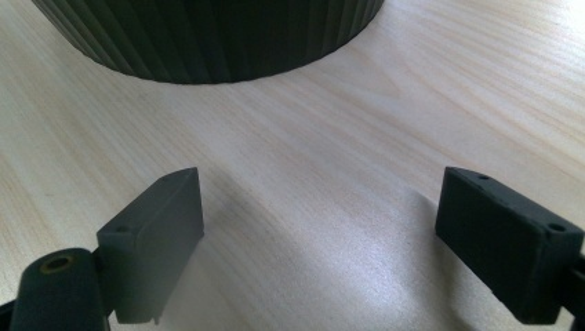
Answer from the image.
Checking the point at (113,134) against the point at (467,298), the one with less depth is the point at (467,298).
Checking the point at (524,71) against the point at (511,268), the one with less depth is the point at (511,268).
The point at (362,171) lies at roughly 0.14 m from the camera.
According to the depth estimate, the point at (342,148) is 0.15 m from the camera.
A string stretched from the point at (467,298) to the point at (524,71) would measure 0.14 m.
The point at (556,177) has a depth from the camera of 0.14 m.
